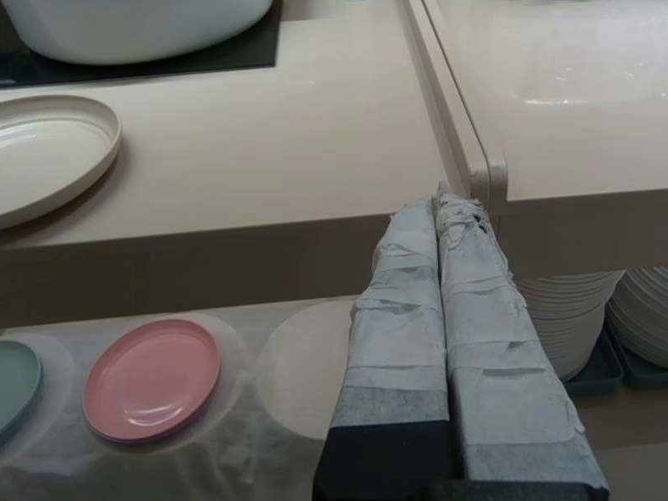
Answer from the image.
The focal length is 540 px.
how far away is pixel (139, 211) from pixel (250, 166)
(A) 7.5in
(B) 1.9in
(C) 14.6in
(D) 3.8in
D
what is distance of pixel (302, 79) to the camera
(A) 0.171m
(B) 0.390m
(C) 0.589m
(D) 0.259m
C
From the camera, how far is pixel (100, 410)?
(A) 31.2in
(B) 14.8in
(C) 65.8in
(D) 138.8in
A
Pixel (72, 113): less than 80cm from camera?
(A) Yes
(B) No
A
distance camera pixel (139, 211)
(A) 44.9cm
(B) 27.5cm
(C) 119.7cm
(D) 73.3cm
A
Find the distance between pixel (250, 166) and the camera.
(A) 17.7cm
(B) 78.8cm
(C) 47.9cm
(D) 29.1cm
C
